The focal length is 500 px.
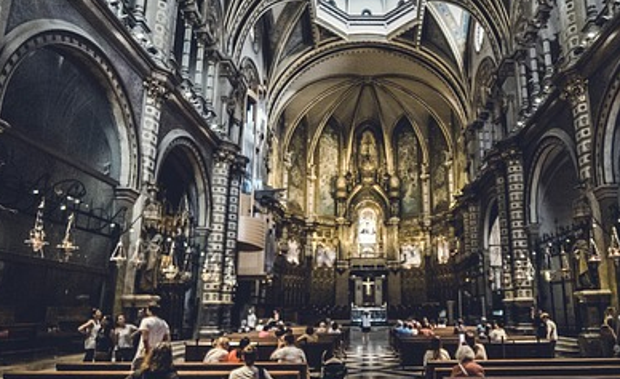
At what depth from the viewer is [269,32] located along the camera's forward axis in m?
28.4

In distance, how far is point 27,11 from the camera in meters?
9.18

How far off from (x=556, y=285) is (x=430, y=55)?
16124mm

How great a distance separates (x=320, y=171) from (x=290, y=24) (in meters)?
13.8

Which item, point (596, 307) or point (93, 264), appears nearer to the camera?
point (596, 307)

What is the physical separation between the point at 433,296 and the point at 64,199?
2754cm

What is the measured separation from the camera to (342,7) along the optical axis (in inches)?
1221

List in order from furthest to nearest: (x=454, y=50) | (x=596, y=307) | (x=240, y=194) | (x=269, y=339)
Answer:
(x=454, y=50) > (x=240, y=194) > (x=269, y=339) > (x=596, y=307)

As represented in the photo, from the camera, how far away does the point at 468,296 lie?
2698cm

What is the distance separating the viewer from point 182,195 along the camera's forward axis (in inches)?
756

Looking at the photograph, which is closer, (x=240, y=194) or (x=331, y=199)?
(x=240, y=194)

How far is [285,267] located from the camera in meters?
33.8

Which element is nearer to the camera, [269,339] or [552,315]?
[269,339]

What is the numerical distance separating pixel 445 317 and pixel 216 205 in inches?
626

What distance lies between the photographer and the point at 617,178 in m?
11.1

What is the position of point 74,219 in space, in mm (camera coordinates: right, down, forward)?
(-5649, 702, 12783)

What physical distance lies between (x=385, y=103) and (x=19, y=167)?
2979 centimetres

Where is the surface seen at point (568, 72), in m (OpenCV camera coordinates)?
(6.95, -3.13, 12.54)

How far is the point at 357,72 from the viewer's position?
115 feet

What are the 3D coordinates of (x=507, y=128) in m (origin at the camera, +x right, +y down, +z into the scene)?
(8.56, -2.62, 20.57)

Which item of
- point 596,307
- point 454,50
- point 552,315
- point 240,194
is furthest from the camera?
point 454,50

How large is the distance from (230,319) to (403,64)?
66.9ft

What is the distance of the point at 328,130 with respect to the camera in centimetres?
3946
